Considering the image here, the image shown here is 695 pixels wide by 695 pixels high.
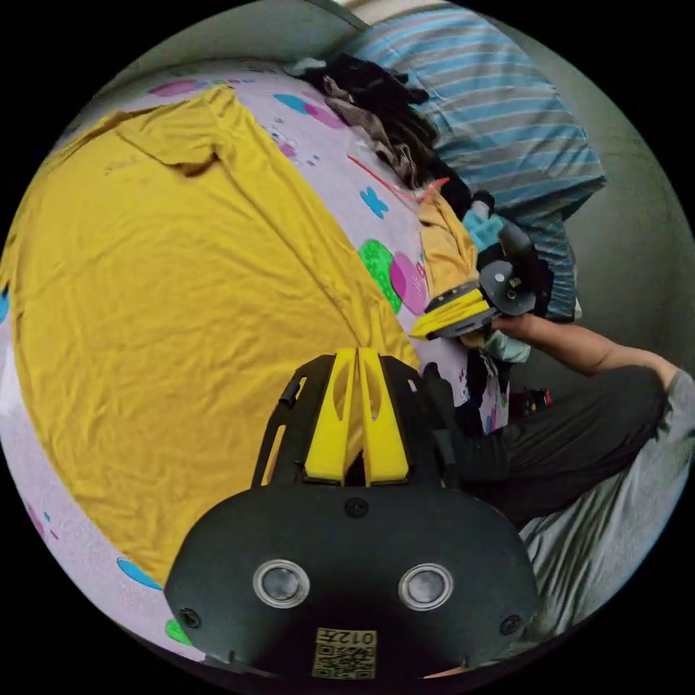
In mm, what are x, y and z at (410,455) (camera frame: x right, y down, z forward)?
(21, 37, 67)

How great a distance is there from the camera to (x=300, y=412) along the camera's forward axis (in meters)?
0.08

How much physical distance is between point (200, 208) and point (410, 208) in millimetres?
665

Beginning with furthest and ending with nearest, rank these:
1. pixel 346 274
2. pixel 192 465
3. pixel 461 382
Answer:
pixel 461 382
pixel 346 274
pixel 192 465

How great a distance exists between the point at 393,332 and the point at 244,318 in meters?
0.27

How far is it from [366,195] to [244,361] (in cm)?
49.2

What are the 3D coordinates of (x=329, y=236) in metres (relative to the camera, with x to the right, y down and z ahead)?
(-0.038, -0.199, 0.318)

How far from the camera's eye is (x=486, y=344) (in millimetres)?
610

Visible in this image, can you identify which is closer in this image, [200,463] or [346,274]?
[200,463]

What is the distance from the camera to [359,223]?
1.285 ft

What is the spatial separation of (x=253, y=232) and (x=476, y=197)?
1.20 m

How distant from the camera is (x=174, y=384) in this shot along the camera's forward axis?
162 mm

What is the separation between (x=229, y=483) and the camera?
7.02 inches

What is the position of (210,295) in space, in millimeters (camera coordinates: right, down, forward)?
(-162, -66, 196)

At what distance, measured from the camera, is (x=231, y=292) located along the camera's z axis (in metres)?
0.21

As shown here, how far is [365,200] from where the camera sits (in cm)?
42.3

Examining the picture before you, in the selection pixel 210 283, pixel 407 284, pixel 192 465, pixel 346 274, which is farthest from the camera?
pixel 407 284

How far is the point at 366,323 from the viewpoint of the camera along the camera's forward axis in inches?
13.55

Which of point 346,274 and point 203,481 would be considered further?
point 346,274

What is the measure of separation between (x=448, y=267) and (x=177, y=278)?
635mm

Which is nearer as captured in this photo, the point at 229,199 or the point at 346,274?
the point at 229,199

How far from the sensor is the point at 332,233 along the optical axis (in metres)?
0.33

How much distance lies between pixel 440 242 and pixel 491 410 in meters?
0.88
